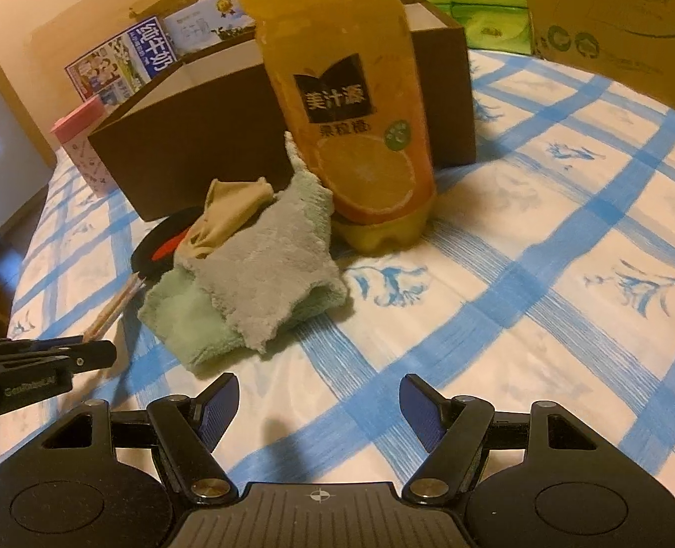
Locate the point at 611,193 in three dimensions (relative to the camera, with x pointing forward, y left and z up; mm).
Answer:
(230, -217, 65)

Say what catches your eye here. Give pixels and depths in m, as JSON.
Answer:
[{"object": "tall orange juice bottle", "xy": [351, 111], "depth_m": 0.180}, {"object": "towel", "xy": [261, 286], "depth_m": 0.210}, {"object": "cloth", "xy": [219, 220], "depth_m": 0.270}]

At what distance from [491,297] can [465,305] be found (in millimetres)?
17

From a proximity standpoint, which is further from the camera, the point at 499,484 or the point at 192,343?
the point at 192,343

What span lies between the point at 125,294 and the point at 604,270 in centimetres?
34.7

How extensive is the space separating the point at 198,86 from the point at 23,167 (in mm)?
2964

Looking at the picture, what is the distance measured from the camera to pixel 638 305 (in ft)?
0.540

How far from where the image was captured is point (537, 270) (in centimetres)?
20.6

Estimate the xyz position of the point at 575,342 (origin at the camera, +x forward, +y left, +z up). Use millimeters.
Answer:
(167, -127, -35)

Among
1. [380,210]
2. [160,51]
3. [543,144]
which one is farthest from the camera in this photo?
[160,51]

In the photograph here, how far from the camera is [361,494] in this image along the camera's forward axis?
59mm

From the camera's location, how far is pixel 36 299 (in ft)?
1.111

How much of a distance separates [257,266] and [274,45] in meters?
0.129

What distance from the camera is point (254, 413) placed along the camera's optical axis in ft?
0.626

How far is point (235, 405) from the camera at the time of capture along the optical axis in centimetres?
13.2

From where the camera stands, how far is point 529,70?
1.339 ft

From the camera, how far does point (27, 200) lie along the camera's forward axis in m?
2.168

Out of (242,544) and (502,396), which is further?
(502,396)
